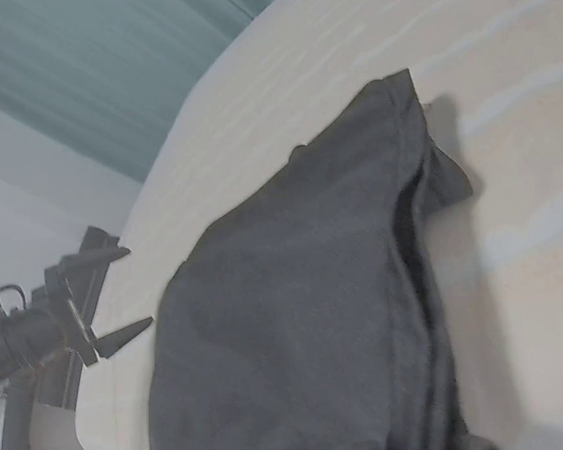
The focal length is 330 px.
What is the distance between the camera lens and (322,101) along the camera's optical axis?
30.3 centimetres

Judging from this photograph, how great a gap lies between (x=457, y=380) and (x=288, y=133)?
27.8 centimetres

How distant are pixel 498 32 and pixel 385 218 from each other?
0.143 m

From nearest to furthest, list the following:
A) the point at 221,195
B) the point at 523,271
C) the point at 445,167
1. the point at 523,271
2. the point at 445,167
3. the point at 221,195

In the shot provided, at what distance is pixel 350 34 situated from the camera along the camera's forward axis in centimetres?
34.0

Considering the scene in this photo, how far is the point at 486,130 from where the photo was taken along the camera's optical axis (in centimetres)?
13.9

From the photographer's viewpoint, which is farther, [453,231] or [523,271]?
[453,231]

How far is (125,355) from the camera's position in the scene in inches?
20.52

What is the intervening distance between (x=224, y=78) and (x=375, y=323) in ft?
2.935

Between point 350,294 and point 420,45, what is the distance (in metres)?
0.194

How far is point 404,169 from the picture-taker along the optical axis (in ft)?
0.521

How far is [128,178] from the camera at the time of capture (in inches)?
108.40

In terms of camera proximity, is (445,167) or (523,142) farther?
(445,167)

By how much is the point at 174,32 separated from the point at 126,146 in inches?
39.38

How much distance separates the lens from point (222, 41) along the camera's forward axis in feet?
5.630

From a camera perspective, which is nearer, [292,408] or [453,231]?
[453,231]

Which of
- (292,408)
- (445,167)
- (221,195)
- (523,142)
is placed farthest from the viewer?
(221,195)

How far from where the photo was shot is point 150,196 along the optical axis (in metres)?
0.937

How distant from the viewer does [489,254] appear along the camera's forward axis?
11.0cm

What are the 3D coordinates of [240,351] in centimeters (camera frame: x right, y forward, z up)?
(-3.1, 22.3, -8.4)

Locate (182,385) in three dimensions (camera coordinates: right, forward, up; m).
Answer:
(-0.092, 0.276, -0.131)

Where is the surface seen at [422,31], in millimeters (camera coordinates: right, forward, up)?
(99, 232, 159)
